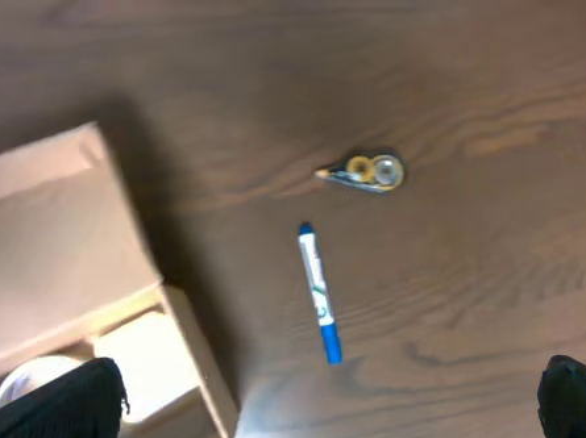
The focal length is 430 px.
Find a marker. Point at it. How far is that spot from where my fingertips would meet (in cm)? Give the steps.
Where the fingertips would meet: pixel (326, 391), depth ≈ 9.5 cm
Marker: pixel (307, 232), depth ≈ 44.8 cm
Ahead = object depth - fingertip depth = 44.8 - 9.5 = 35.3 cm
Right of the fingertips ≈ -2.1 cm
Down from the fingertips ≈ -3.7 cm
Total distance = √(ahead² + right² + down²) = √(35.3² + (-2.1)² + (-3.7)²) = 35.6 cm
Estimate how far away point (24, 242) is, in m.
0.342
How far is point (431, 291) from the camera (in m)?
0.458
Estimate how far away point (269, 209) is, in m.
0.449
